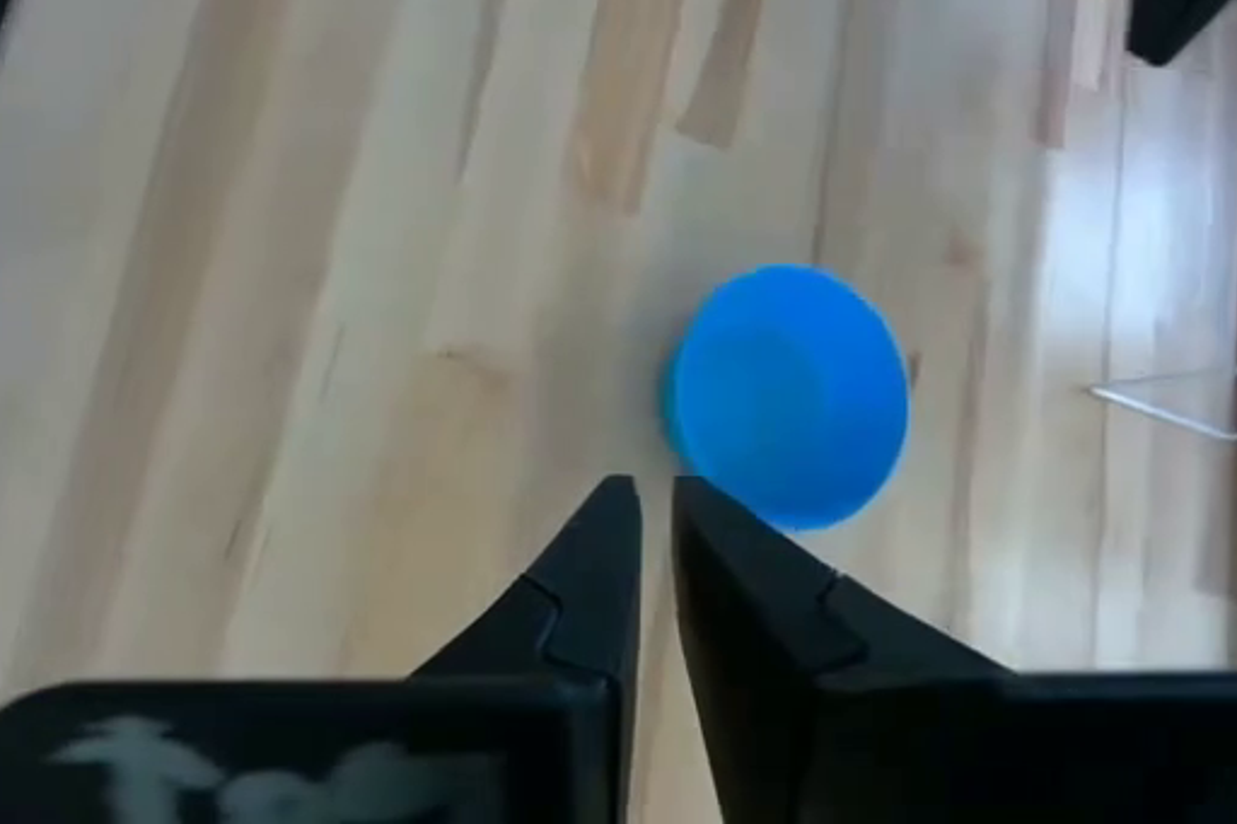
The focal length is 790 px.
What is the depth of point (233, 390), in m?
0.320
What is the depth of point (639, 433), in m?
0.374
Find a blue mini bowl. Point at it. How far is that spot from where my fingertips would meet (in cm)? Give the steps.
Where the fingertips would meet: at (674, 520), depth ~ 10.9 cm
Blue mini bowl: at (786, 373), depth ~ 39.8 cm
Ahead = object depth - fingertip depth = 39.8 - 10.9 = 28.9 cm
Right of the fingertips ~ 8.4 cm
Down from the fingertips ~ -2.5 cm
Straight-line distance = sqrt(ahead**2 + right**2 + down**2) = sqrt(28.9**2 + 8.4**2 + (-2.5)**2) = 30.2 cm
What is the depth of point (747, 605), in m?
0.073
